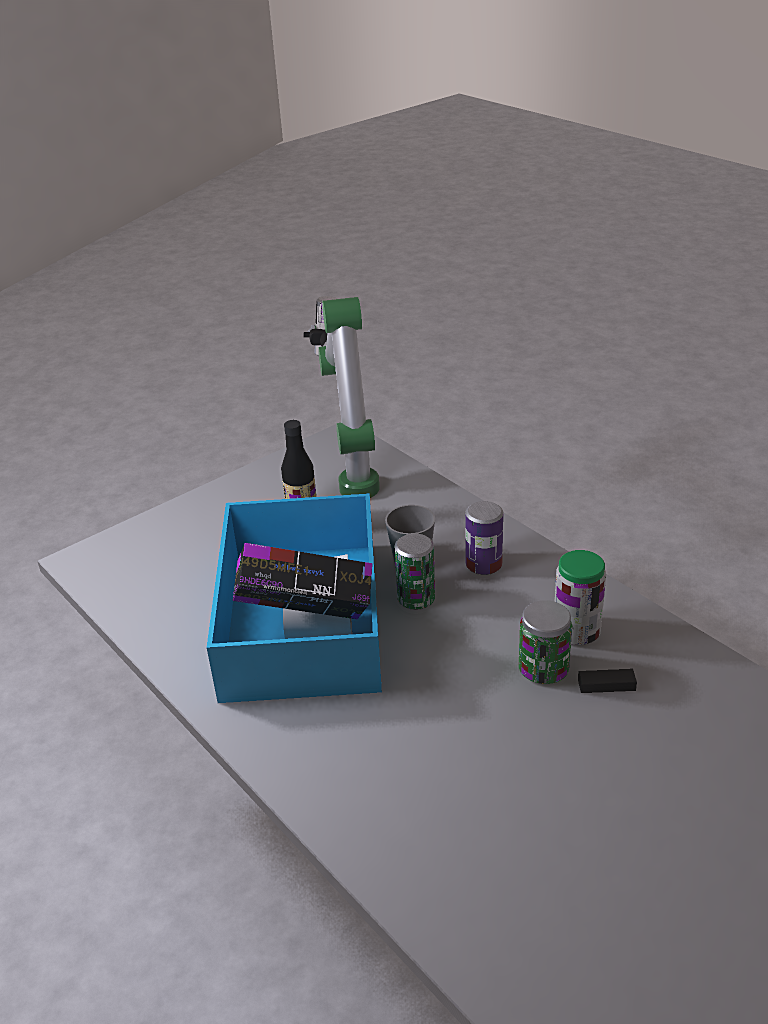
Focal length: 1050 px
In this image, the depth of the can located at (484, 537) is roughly 184 cm.
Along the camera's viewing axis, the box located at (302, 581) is 162 cm out.
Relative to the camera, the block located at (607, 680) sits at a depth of 164 cm.
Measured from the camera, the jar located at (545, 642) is 161 cm away.
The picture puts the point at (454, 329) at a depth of 439 cm.
